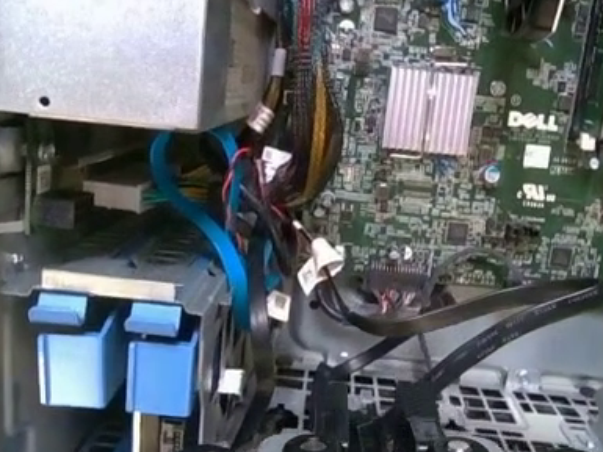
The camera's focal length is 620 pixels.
Q1. Range to the small ribbed heatsink at (429, 110), in millimetres? Format: JSON
A1. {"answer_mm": 307}

Q2. Which of the surface at (68, 374) or the surface at (273, 230) is the shorter distance from the camera? Format: JSON
A2. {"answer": "surface at (68, 374)"}

Q3. Camera-to-surface at (235, 249) range, in millimetres? Format: JSON
A3. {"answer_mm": 248}

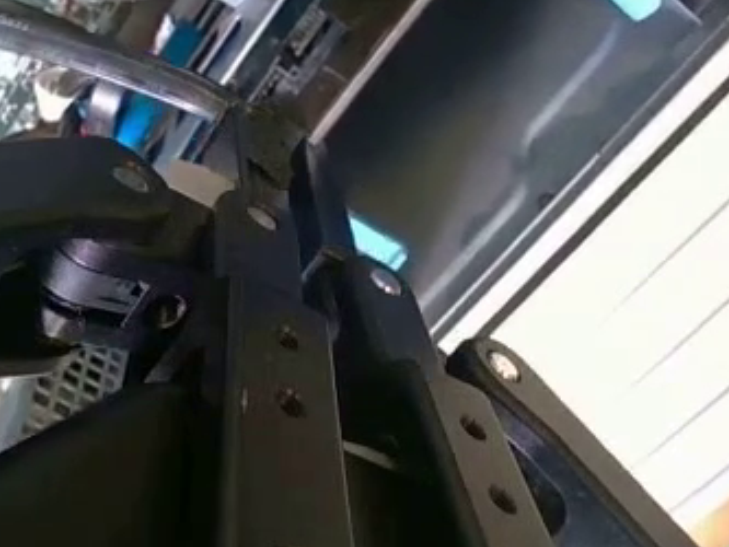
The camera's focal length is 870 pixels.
Q4. Range to the surface at (187, 204), in millimetres? Format: JSON
A4. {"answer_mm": 114}

Q5. Which of the surface at (458, 383) or the surface at (706, 438) is the shorter distance from the camera? Format: JSON
A5. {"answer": "surface at (458, 383)"}

Q6. Camera-to-surface at (500, 307) range, in millimetres? Format: JSON
A6. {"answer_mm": 187}

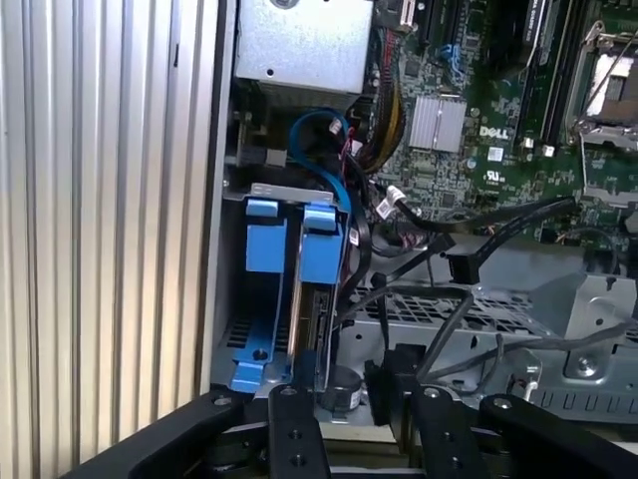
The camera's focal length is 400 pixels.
Q7. Range to the disk at (310, 321), in millimetres? Format: JSON
A7. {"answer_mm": 222}

Q8. Which of the perforated grey cage at (518, 319) or the plug at (465, 265) is the shorter distance from the camera? Format: JSON
A8. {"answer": "plug"}

Q9. Camera-to-surface at (159, 103) range, in millimetres? Format: JSON
A9. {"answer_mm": 341}

